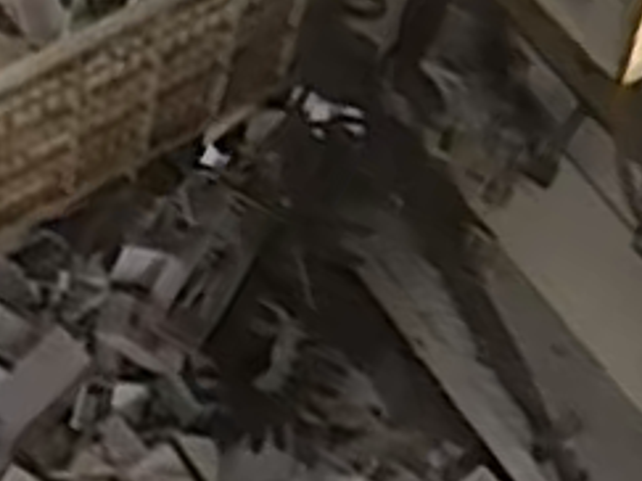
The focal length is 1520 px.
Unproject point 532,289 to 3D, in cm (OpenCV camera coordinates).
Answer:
(18.7, 4.3, 134.2)

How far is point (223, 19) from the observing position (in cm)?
122.9

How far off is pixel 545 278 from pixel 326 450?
272 mm

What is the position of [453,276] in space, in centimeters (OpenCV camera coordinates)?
(12.1, 3.3, 139.4)

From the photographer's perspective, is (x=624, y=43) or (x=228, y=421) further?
(x=228, y=421)

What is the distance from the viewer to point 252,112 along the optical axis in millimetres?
1397

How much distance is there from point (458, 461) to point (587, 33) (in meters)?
0.787

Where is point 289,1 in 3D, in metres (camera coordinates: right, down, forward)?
(-0.027, -0.204, 1.289)

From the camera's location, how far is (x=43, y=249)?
1361 mm

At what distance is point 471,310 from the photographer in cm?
138.8

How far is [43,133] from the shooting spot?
3.920ft

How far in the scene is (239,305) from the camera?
140.6 cm

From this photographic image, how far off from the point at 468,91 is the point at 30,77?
0.337 m

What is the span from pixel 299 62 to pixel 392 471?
15.42 inches

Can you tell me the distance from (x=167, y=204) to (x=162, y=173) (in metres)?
0.030

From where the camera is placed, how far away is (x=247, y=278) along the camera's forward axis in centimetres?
136.9

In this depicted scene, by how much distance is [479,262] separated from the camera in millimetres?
1382

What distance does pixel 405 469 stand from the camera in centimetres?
142.7

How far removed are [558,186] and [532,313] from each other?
0.406 ft
